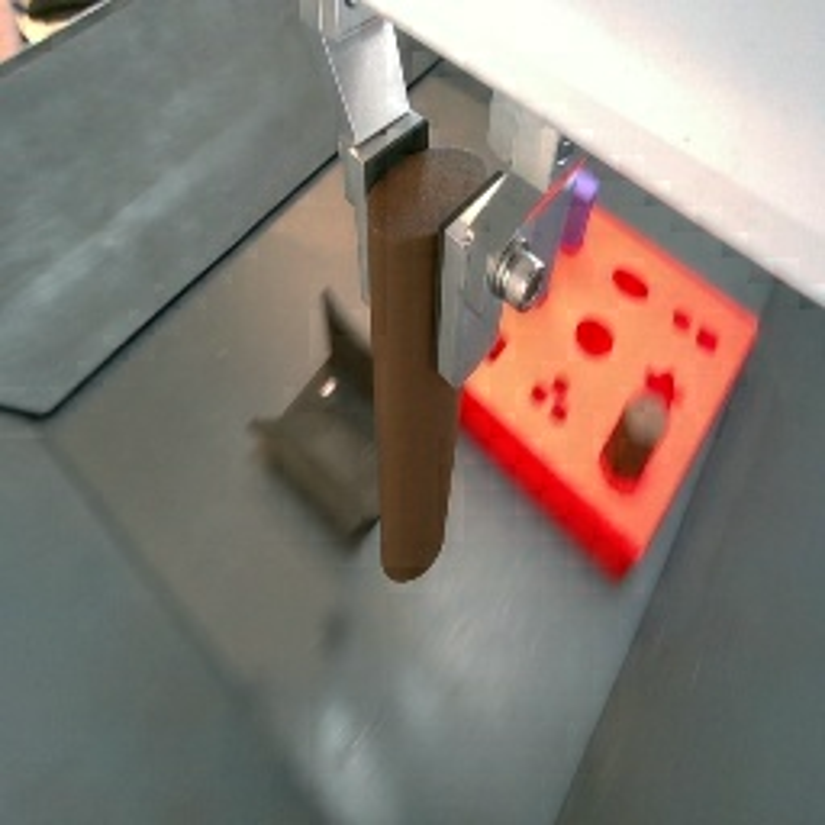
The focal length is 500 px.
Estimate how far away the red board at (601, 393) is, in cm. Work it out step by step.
Real span: about 23.6 cm
Endpoints: (531, 493), (687, 272)
Span in the image = sqrt((687 - 531)^2 + (493 - 272)^2) = 271 px
Distance from the camera = focal length * real span / span in the image = 500 * 23.6 / 271 = 43.5 cm
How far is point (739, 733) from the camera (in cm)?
30.1
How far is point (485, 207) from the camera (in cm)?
11.2
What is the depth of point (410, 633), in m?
0.394
